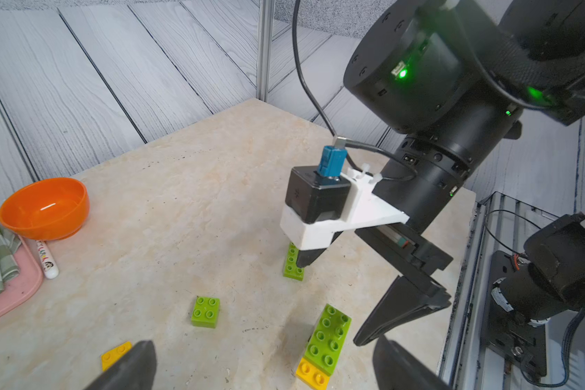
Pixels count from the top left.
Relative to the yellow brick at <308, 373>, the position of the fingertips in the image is higher.
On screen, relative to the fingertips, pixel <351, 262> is higher.
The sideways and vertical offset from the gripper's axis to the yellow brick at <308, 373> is 4.7 centimeters right and 14.1 centimeters down.
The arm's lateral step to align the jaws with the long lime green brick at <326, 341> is 7.0 centimeters right.
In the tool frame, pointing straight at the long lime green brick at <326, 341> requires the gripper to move down.
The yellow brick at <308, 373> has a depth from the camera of 22.6 centimeters.
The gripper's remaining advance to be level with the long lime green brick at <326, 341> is 10.0 centimeters.
